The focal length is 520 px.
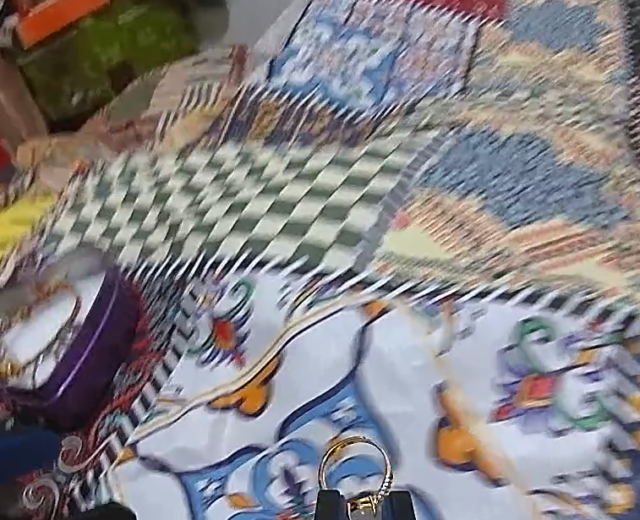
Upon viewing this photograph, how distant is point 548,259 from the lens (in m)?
0.221

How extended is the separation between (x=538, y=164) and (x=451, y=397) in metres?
0.189

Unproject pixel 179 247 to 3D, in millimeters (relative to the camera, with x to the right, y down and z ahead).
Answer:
(-78, -9, 287)

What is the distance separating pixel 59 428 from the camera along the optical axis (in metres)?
0.227

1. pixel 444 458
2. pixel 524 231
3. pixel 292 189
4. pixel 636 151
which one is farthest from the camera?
pixel 636 151

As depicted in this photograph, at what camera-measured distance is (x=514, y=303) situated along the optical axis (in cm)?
19.2

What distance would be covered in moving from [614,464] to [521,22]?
1.859 feet

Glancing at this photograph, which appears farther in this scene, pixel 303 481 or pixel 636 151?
pixel 636 151

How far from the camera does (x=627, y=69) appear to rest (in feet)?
1.550

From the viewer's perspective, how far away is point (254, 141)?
0.501 metres

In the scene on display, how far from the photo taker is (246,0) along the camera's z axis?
1577 millimetres

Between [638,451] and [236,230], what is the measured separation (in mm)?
213

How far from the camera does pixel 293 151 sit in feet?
1.117

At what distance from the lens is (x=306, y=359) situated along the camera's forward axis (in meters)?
0.205

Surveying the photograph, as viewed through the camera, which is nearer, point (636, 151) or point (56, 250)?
point (56, 250)

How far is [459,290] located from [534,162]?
0.470 ft

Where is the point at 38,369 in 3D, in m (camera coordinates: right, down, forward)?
(-0.137, 0.045, 0.223)

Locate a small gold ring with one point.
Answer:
[354, 466]
